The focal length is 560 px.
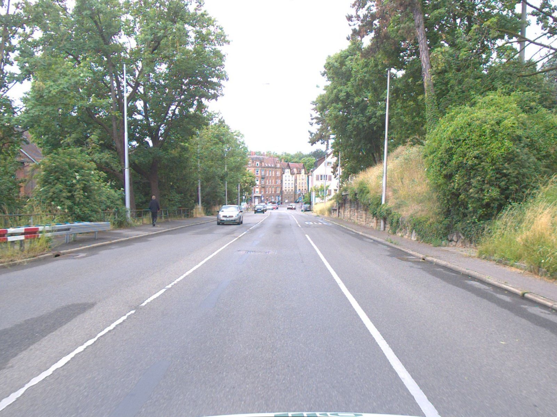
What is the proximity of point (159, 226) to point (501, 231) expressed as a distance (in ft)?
77.0

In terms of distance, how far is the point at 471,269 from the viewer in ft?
43.5

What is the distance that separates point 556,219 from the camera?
46.2 feet

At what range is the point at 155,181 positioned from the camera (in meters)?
43.1

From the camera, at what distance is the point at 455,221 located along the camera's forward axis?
20.8m

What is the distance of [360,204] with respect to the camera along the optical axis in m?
40.7

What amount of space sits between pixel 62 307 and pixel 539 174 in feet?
54.2

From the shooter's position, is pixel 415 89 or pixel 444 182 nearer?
pixel 444 182

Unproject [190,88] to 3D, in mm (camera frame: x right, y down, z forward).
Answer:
(-6323, -8228, 40338)

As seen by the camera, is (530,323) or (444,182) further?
(444,182)

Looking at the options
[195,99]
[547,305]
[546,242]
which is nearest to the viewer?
[547,305]

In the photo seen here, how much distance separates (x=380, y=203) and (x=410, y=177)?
2.46 meters

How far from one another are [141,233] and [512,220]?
17279 millimetres

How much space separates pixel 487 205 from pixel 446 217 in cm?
167

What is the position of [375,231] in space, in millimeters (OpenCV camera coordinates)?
(5448, 1263, 31598)

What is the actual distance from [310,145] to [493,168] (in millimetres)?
59323

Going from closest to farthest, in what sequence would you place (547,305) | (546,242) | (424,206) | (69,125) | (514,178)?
1. (547,305)
2. (546,242)
3. (514,178)
4. (424,206)
5. (69,125)

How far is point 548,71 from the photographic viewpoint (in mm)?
24393

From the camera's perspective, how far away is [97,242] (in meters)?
21.4

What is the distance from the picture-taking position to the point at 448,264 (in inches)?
590

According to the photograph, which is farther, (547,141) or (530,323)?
(547,141)

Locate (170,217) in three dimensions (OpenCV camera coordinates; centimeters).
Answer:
(-880, 72, 4613)

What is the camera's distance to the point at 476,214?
19.5 meters
